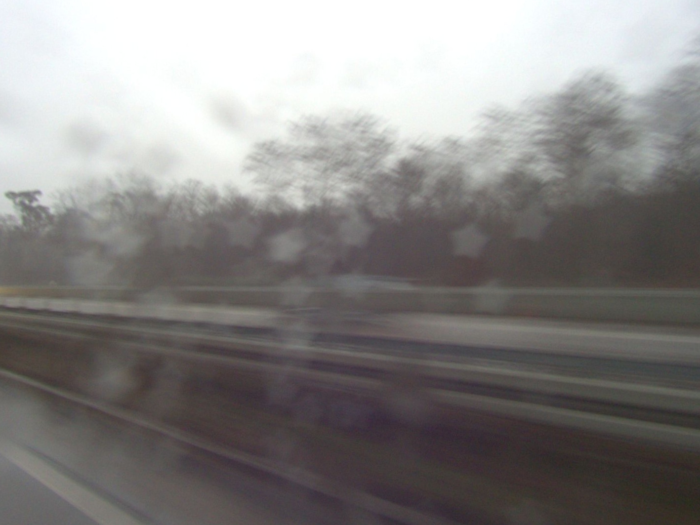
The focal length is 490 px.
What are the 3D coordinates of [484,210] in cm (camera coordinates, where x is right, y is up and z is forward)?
(979, 371, 3674)

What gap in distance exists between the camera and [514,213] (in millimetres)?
35822

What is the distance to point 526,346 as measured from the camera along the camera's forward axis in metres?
3.95

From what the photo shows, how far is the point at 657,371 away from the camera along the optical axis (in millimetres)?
3113

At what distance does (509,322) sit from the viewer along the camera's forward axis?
3.66 metres

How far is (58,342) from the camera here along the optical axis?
32.5ft

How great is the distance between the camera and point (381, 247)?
414cm

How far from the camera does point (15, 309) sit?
34.4 ft

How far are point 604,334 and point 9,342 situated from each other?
10.7 meters

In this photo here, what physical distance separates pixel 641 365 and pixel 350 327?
2.19 metres

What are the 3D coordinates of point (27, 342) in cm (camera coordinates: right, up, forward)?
(-665, -161, 980)

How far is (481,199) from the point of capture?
120ft

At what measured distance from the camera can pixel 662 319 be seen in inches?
119

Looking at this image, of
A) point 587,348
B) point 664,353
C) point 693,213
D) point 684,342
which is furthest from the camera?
point 693,213

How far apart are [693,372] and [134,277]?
65716 millimetres

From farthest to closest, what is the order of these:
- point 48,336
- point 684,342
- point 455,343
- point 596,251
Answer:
point 596,251 → point 48,336 → point 455,343 → point 684,342

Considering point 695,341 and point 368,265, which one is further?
point 368,265

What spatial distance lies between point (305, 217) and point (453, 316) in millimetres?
44007

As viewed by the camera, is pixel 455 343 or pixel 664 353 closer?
pixel 664 353

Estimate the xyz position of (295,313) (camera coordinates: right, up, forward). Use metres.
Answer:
(-0.53, -0.48, 4.79)

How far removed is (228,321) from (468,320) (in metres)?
3.29

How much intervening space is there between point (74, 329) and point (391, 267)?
5978mm
